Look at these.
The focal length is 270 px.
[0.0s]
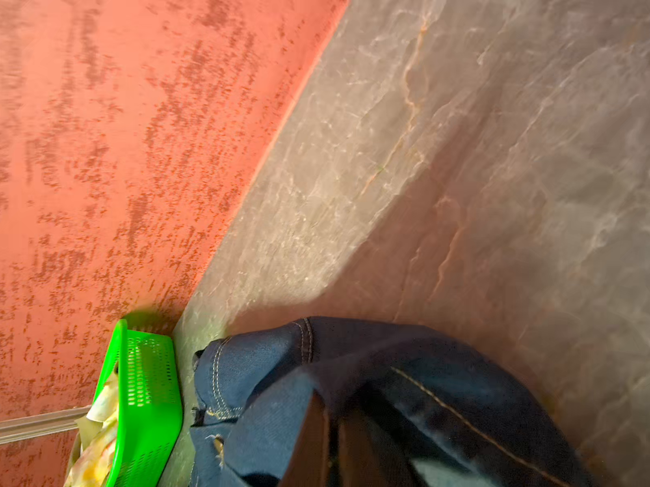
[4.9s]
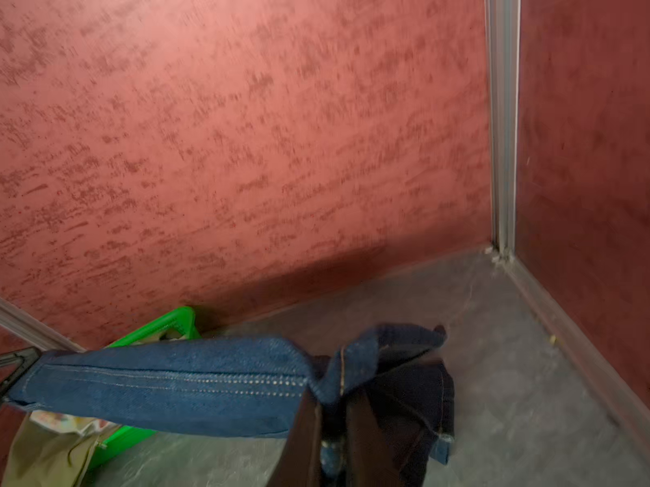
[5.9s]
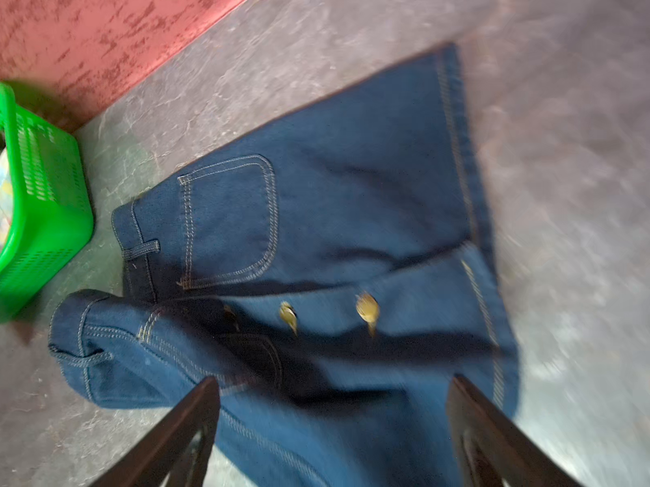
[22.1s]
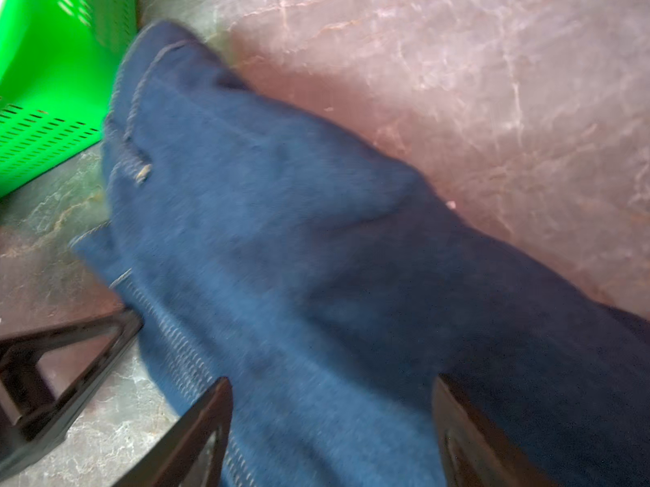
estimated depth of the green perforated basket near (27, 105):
18.9 cm
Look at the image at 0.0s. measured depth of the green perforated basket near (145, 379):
47.7 cm
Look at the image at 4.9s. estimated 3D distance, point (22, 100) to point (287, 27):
42.9 cm
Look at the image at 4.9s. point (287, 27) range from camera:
39.1 cm
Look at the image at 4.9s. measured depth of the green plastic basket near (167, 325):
72.2 cm
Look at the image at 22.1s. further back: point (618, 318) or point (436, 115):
Point (436, 115)
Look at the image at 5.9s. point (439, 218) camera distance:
20.8 cm
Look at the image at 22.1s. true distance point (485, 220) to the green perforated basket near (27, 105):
30.2 cm
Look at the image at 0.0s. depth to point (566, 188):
14.0 cm
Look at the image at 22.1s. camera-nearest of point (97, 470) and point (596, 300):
Point (596, 300)
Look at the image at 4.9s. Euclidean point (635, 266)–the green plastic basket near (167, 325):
89.2 cm
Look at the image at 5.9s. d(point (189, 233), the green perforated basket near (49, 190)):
21.9 cm
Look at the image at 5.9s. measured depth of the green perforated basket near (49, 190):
36.7 cm
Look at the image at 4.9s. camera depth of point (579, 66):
30.9 cm
